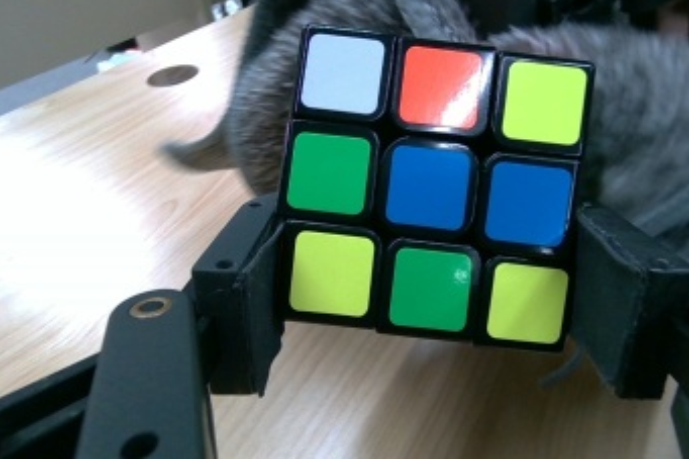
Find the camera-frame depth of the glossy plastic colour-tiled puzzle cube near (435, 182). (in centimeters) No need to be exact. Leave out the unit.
9
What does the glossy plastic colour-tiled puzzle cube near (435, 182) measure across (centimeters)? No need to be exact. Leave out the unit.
6
